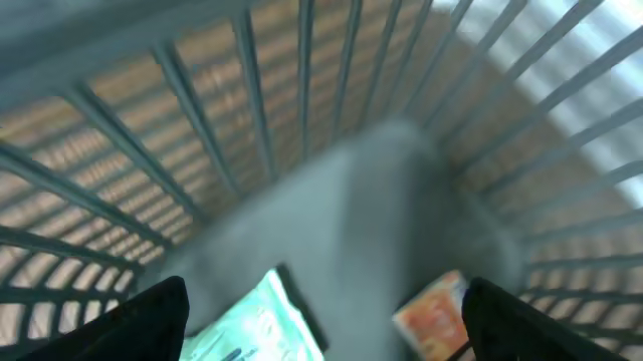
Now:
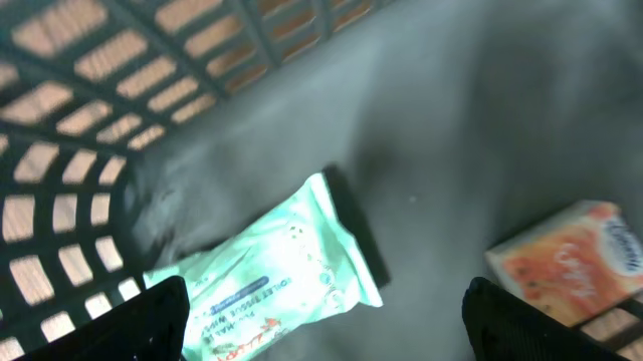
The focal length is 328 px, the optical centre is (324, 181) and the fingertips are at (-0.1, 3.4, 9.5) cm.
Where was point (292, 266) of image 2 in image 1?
[258, 338]
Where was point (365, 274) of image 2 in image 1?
[310, 339]
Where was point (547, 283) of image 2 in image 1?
[428, 329]
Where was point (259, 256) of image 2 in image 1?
[234, 333]
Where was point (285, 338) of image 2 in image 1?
out of view
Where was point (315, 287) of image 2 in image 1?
[275, 352]
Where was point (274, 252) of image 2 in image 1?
[245, 329]
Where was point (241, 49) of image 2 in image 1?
[218, 190]
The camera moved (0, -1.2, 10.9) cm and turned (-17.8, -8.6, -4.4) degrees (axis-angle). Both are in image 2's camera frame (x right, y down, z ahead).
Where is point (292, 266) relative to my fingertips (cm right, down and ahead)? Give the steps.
In image 1: (258, 338)
Lens distortion: small
Without the rotation = (258, 338) rotated by (17.8, 8.6, 4.4) degrees = (305, 221)
Shift in y = 221 - 266 = -45 px
Pixels from centre = 221 - 181 = 40 px
Depth = (focal length * move down - pixels from centre * move ahead) / shift = (328 * (-1.2) - 40 * 10.9) / (-45) = (-393.6 - 436) / (-45) = -829.6 / (-45) = 18.4 cm
Right of the camera = (x - centre x) * depth / focal length = (292 - 324) * 18.4 / 328 = -1.8 cm
Down from the camera = (y - centre y) * depth / focal length = (266 - 181) * 18.4 / 328 = 4.8 cm
From the fingertips = (right, down, depth) - fingertips = (-1.8, 4.8, 18.4) - (-0.1, 3.4, 9.5) = (-1.7, 1.4, 8.9) cm
Is that point where the fingertips would close? no
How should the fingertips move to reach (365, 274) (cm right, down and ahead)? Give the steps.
In image 1: (310, 339)
Lens distortion: small
Without the rotation = (310, 339) rotated by (17.8, 8.6, 4.4) degrees = (351, 227)
Shift in y = 227 - 274 = -47 px
Pixels from centre = 227 - 181 = 46 px
Depth = (focal length * move down - pixels from centre * move ahead) / shift = (328 * (-1.2) - 46 * 10.9) / (-47) = (-393.6 - 501.4) / (-47) = -895 / (-47) = 19.0 cm
Right of the camera = (x - centre x) * depth / focal length = (365 - 324) * 19.0 / 328 = 2.4 cm
Down from the camera = (y - centre y) * depth / focal length = (274 - 181) * 19.0 / 328 = 5.4 cm
From the fingertips = (right, down, depth) - fingertips = (2.4, 5.4, 19.0) - (-0.1, 3.4, 9.5) = (2.5, 2.0, 9.5) cm
Is that point where the fingertips would close? no
